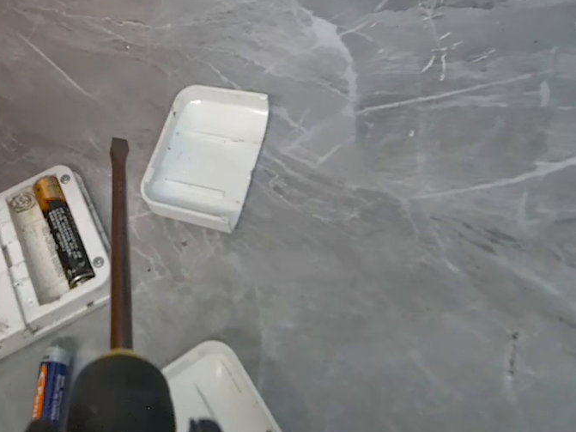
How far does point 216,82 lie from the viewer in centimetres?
25.1

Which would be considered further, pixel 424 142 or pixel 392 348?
pixel 424 142

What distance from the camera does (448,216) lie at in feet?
0.730

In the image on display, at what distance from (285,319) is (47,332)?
8.2 centimetres

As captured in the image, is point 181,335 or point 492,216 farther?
point 492,216

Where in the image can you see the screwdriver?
(117, 234)

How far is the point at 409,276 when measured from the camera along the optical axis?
213 millimetres

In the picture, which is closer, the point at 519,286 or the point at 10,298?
the point at 10,298

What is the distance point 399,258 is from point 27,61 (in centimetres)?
18.5

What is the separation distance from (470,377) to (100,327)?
0.379ft

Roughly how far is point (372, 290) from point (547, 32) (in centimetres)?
12.7

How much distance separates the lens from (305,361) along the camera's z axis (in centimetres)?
20.0

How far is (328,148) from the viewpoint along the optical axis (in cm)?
23.5

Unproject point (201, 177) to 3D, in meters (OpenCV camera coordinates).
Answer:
(-0.035, -0.014, 0.226)

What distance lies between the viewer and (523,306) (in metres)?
0.210

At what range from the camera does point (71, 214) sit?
208 mm

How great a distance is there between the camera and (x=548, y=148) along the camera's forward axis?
0.769ft

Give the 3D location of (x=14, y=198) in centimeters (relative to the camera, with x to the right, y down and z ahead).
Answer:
(-10.5, -0.5, 20.7)
